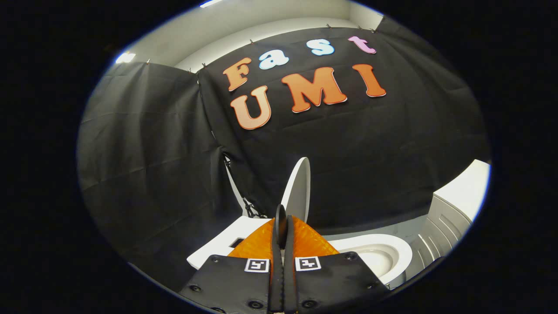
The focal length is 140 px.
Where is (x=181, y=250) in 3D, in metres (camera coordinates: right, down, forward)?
(-0.566, 0.566, 0.485)

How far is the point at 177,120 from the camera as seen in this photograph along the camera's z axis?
821mm

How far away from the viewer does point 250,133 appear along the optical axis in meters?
1.03

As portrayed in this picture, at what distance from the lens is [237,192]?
45.65 inches

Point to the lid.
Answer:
(298, 189)

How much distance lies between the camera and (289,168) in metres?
0.99

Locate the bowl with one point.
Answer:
(383, 257)

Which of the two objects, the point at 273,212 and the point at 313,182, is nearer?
the point at 313,182

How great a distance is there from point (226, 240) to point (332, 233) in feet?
3.16

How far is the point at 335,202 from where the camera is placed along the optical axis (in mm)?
946

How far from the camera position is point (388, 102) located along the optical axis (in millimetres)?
663

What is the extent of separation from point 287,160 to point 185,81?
131.9cm

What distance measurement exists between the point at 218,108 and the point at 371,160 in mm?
1265

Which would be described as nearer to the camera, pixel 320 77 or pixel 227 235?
pixel 227 235

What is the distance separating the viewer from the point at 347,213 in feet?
3.09

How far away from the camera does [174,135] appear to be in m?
0.78

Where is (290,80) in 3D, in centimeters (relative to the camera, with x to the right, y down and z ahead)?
(5.5, -63.7, 81.0)

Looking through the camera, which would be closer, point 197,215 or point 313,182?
point 197,215

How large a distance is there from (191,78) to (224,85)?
47.7cm
